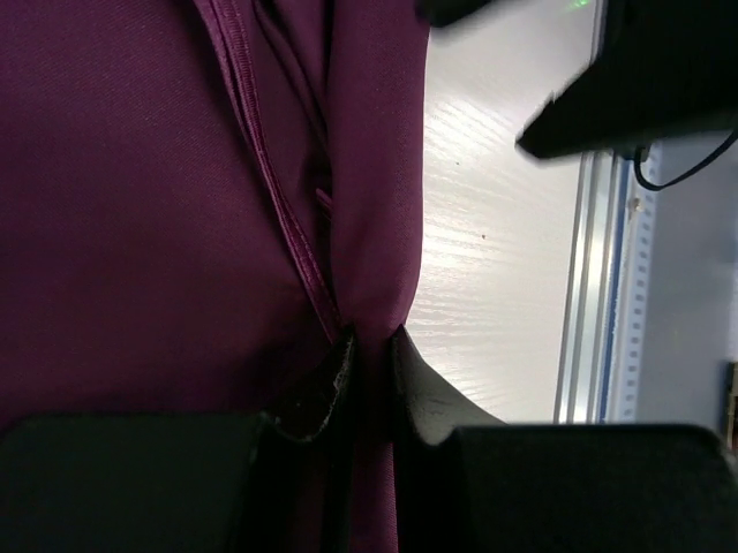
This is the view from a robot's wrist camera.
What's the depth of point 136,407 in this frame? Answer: ~11.0 centimeters
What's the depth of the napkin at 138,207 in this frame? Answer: ~10.7 centimeters
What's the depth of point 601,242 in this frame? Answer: ~29.1 centimeters
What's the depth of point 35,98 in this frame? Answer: ~9.3 centimeters
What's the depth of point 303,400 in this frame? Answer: ~8.9 centimeters
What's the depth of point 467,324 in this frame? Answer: ~20.1 centimeters
